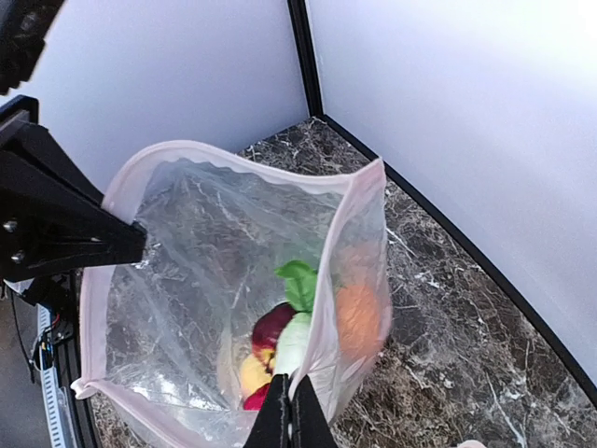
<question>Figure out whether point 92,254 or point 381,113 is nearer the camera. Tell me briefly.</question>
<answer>Point 92,254 is the nearer one.</answer>
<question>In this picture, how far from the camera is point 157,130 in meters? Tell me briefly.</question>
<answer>Around 0.658 m.</answer>
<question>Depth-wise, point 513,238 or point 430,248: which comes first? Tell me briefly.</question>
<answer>Point 513,238 is closest.</answer>
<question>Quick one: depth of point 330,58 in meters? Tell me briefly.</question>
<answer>Depth: 0.642 m.</answer>
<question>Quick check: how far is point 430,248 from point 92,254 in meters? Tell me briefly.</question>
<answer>Around 0.501 m.</answer>
